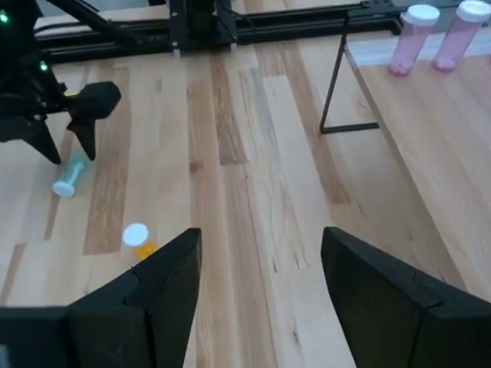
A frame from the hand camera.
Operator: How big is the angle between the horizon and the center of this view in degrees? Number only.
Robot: 55
